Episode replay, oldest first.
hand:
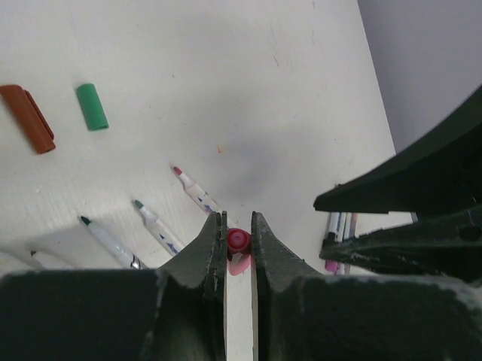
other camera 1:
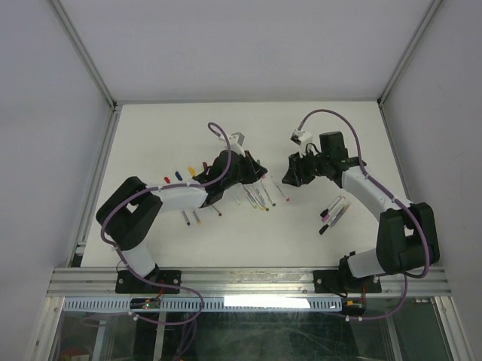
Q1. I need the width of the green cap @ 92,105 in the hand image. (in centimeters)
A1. 1.4 centimeters

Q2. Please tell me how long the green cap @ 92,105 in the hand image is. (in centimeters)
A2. 3.2 centimeters

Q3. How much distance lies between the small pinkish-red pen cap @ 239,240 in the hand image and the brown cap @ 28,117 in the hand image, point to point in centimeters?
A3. 14.8 centimeters

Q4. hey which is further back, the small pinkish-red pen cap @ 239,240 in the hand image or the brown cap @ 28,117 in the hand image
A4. the brown cap

